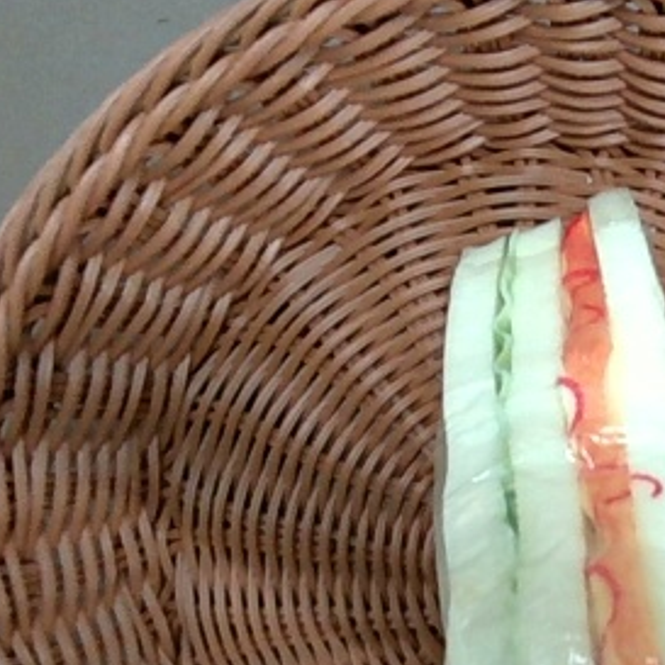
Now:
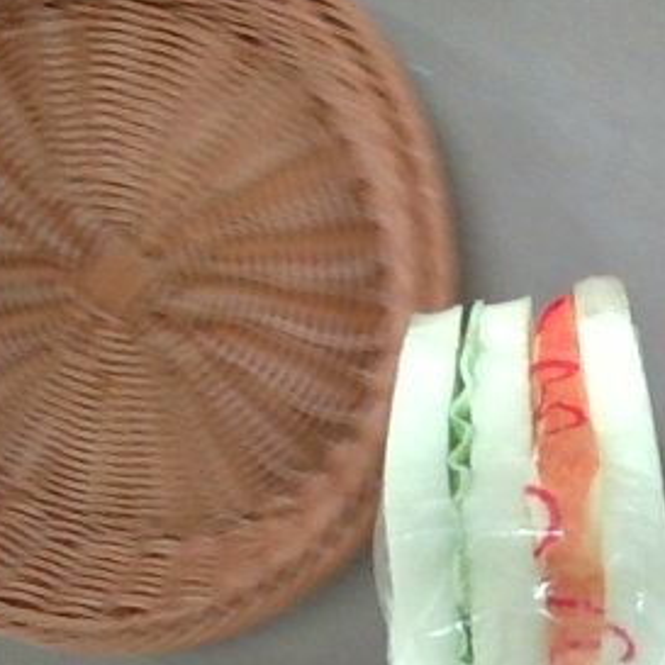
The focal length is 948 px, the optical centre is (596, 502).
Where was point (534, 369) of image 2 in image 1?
moved
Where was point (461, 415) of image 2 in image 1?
moved
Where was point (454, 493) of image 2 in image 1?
moved
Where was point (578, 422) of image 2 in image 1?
moved
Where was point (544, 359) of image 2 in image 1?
moved
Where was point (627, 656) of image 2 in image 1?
moved
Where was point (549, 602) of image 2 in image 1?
moved
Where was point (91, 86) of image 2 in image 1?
hidden
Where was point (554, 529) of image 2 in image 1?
moved
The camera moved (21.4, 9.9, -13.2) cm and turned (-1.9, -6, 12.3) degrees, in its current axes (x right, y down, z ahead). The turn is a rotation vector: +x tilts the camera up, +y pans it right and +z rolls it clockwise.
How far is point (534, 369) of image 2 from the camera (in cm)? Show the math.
Same point in image 1: it moved, so can't triangulate
Estimated depth ≈ 17.6 cm
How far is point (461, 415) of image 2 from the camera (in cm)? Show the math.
Same point in image 1: it moved, so can't triangulate
Estimated depth ≈ 17.2 cm
